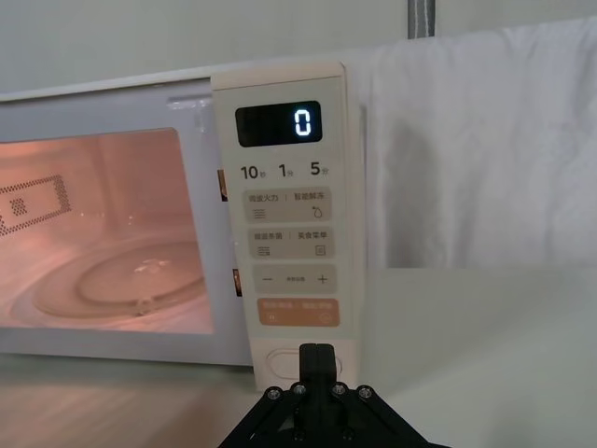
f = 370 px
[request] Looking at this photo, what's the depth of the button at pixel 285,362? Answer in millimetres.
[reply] Approx. 277 millimetres.
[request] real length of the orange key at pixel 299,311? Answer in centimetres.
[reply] Approx. 5.8 centimetres.
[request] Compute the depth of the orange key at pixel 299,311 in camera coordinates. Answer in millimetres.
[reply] Approx. 260 millimetres.
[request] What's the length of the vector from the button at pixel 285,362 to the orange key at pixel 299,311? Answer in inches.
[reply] Approx. 1.9 inches.
